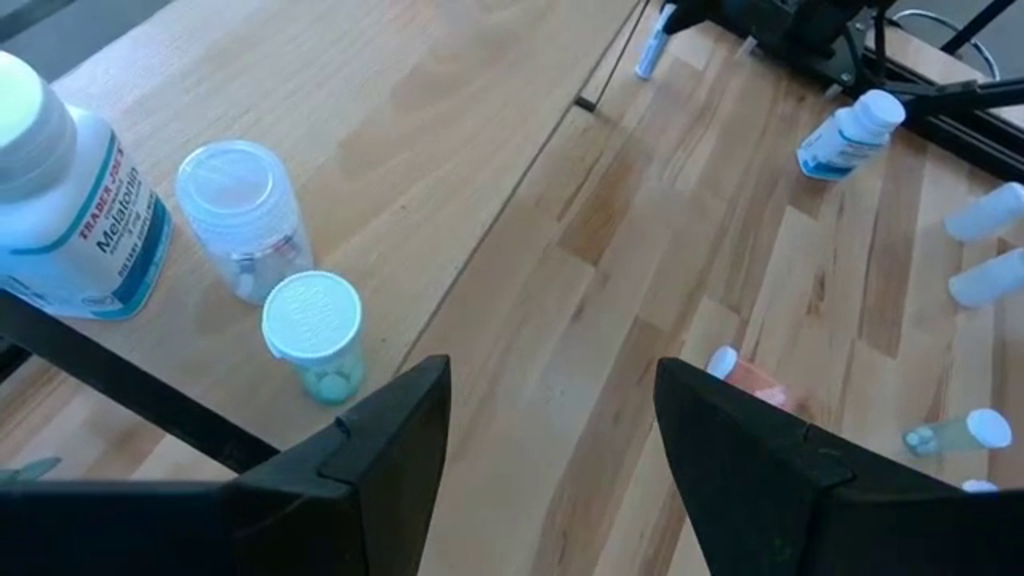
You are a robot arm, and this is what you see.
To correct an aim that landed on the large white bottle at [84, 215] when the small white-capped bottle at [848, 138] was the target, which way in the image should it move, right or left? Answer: right
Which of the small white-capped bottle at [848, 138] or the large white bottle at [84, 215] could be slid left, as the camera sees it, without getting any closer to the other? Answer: the large white bottle
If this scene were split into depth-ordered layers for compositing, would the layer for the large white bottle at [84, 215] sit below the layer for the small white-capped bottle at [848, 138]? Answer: no
